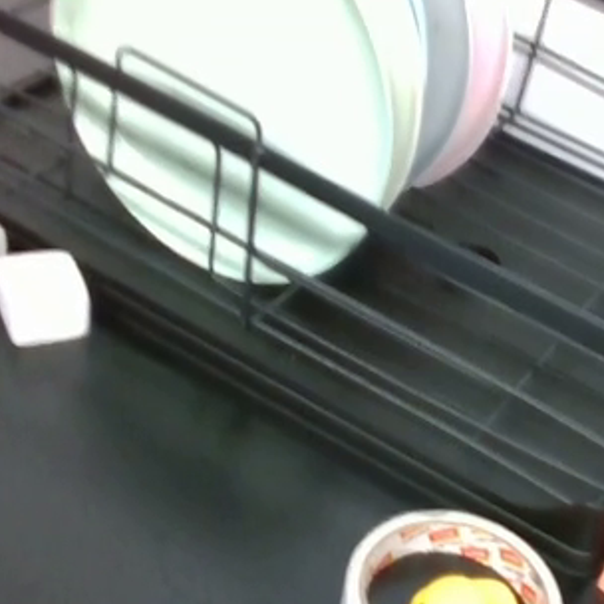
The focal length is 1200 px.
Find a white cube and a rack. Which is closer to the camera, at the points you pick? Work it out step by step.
White cube: at (42, 295), depth ≈ 56.9 cm
Rack: at (453, 348), depth ≈ 64.2 cm
Comparison: 56.9 < 64.2
Closer: white cube
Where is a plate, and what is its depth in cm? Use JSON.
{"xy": [273, 36], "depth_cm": 57.8}
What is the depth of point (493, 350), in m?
0.648
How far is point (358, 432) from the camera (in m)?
0.577
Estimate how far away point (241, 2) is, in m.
0.576
